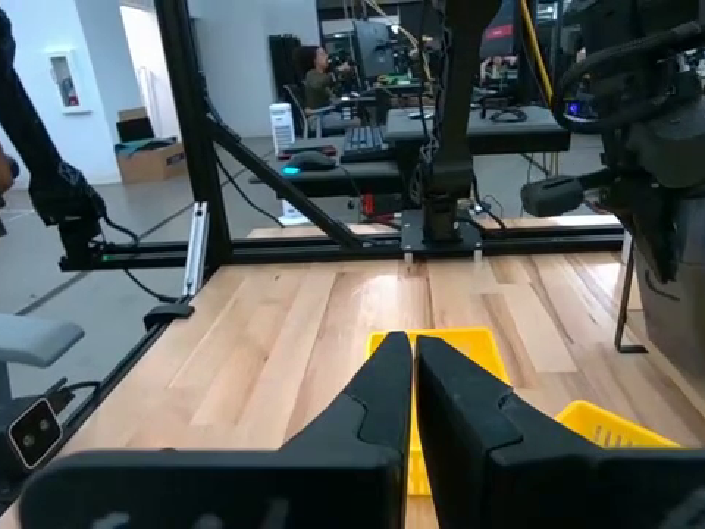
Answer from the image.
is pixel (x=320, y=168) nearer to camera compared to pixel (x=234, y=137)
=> no
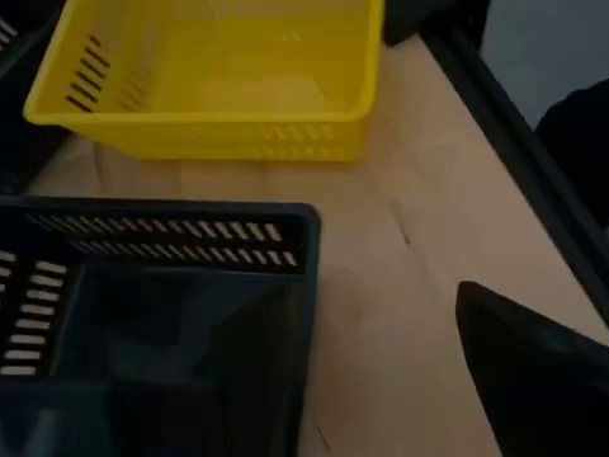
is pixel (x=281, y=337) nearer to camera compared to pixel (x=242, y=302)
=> yes
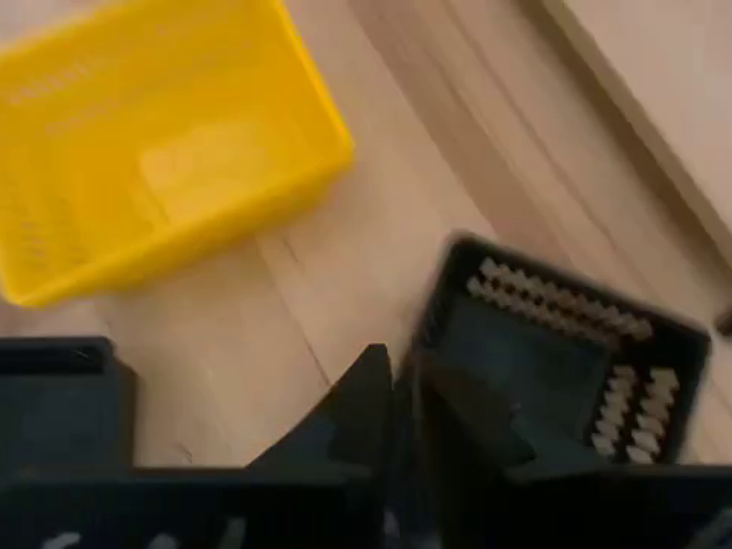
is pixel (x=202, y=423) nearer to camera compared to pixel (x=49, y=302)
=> no
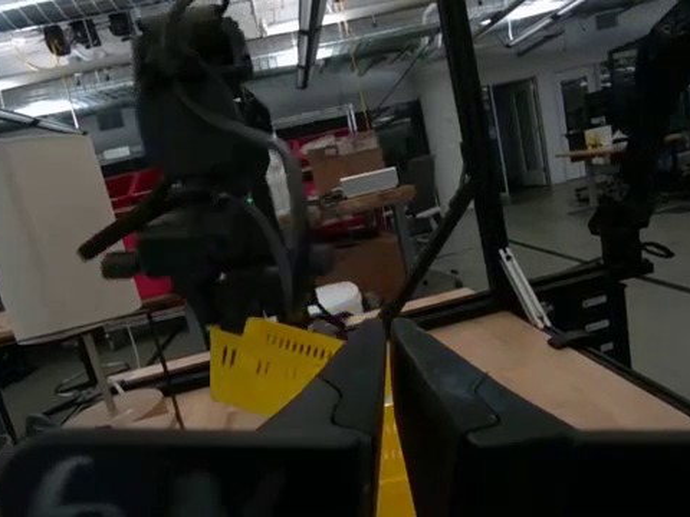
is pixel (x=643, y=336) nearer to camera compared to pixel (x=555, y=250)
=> yes
